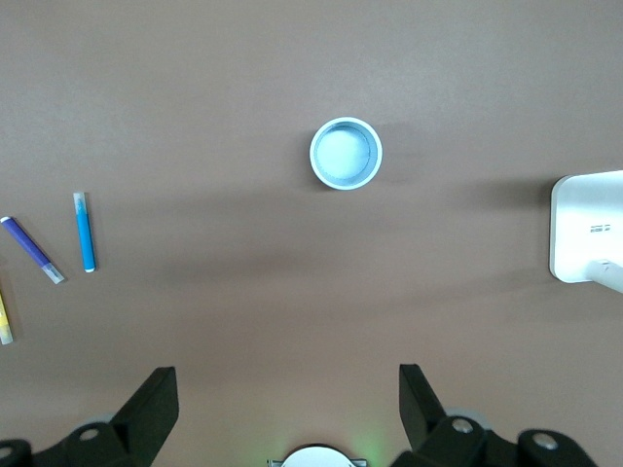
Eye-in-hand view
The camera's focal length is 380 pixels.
the blue cup vertical displacement from TCP boresight, wrist camera (centimeters; count up as positive) = 14
the blue cup approach-axis distance ahead of gripper (centimeters) = 41
the blue cup lateral displacement from the jaws (centimeters; count right as positive) = 6
